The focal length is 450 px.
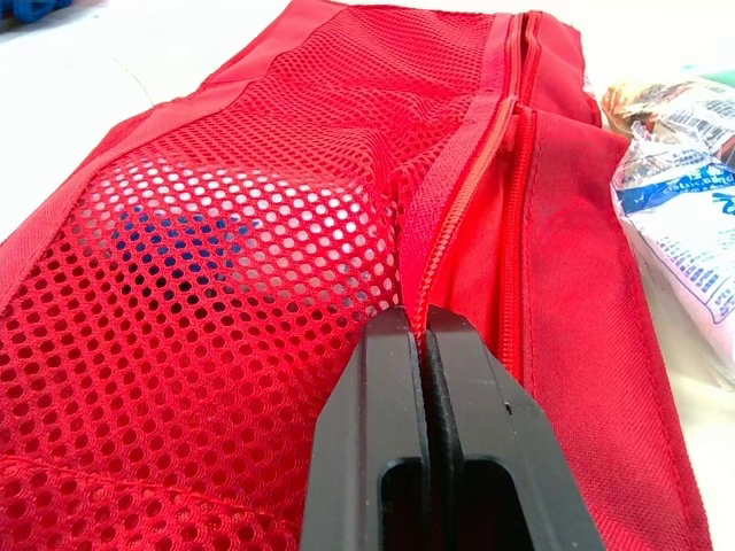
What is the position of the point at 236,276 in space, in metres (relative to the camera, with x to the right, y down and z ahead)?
(-0.031, 0.000, 0.104)

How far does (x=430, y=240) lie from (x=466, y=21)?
16.7 centimetres

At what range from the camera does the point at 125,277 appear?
10.4 centimetres

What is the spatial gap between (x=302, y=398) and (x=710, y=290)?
99 mm

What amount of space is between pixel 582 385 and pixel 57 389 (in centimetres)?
11.0

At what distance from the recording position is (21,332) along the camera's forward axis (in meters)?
0.094

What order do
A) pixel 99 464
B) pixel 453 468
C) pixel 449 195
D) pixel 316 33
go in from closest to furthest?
pixel 453 468 → pixel 99 464 → pixel 449 195 → pixel 316 33

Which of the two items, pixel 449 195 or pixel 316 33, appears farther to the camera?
pixel 316 33

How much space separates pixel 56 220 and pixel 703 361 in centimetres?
16.4

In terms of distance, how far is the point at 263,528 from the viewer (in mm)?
75

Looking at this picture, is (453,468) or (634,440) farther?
(634,440)

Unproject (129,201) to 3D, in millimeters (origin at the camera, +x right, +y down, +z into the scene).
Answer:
(-63, -20, 117)

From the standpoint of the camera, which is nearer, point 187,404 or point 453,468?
point 453,468

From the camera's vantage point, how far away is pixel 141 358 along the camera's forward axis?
92 millimetres

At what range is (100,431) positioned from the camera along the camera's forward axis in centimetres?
8.3

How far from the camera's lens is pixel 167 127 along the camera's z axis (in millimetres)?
160

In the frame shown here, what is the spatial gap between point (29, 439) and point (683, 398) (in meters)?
0.132

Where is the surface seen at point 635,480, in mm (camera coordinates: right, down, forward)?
(52, 40, 87)

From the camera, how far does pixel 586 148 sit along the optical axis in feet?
0.496

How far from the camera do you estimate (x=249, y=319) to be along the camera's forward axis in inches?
3.85

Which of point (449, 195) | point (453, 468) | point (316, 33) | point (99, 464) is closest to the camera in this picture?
point (453, 468)

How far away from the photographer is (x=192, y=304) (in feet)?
0.325

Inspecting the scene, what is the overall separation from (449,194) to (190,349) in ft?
0.227
